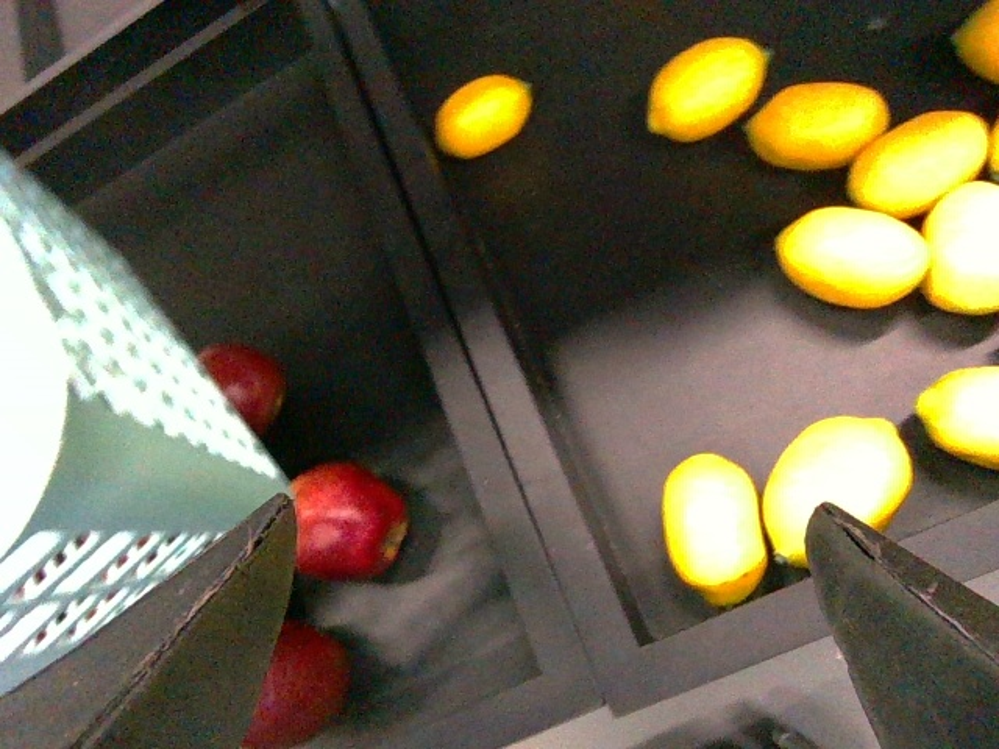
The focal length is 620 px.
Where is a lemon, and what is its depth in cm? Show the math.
Pixel: (837, 487)
Endpoints: (763, 517), (905, 448)
Apparent size = √((905 − 763)² + (517 − 448)²) = 158 px
Physical size ≈ 8.0 cm
Depth = focal length × physical size / apparent size = 620 × 8.0 / 158 = 31.4 cm
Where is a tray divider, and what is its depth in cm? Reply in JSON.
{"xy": [475, 356], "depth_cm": 41.4}
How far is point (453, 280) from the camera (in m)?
0.441
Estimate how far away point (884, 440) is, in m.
0.323
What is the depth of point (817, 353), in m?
0.391
